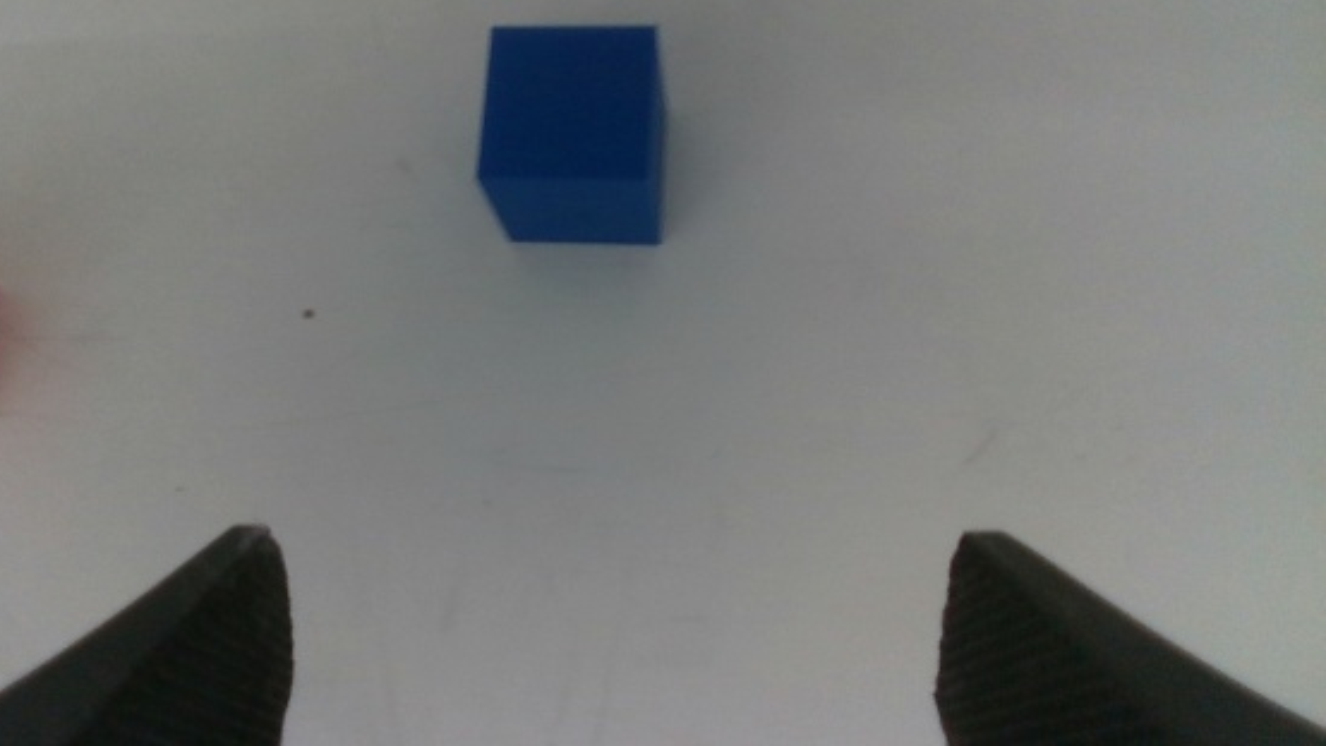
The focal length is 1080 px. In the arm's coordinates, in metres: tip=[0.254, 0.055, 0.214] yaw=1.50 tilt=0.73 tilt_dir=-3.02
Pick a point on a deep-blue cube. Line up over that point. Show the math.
Deep-blue cube: pixel (576, 135)
Going straight down, the gripper lands at: (701, 677)
Gap right in the image ≈ -0.028 m
Gap up in the image ≈ 0.147 m
Image right, in the arm's axes = (cos(yaw), sin(yaw)) = (cos(1.50), sin(1.50)) = (0.071, 0.997)
Image up, in the arm's axes = (-sin(yaw), cos(yaw)) = (-0.997, 0.071)
Move = gap right · image right + gap up · image up = -0.028 · (0.071, 0.997) + 0.147 · (-0.997, 0.071) = (-0.149, -0.017) m
Goal = tip + move = (0.254, 0.055) + (-0.149, -0.017) = (0.105, 0.038) m
Length of the move = √((-0.149)² + (-0.017)²) = 0.150 m
Lined up to begin with (within 0.02 m)? 0.150 ≥ 0.02, so no
